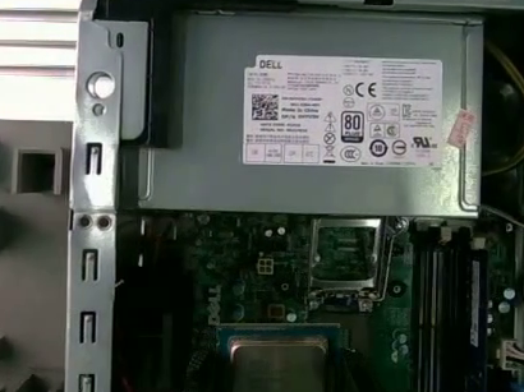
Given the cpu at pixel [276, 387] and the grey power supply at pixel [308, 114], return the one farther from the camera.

The grey power supply, by depth.

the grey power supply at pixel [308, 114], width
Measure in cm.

About 10.9 centimeters.

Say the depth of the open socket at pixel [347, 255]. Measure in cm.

Somewhere near 33.5 centimeters.

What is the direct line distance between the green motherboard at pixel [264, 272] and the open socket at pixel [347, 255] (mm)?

Around 56 millimeters, point to point.

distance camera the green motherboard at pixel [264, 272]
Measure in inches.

The depth is 13.0 inches.

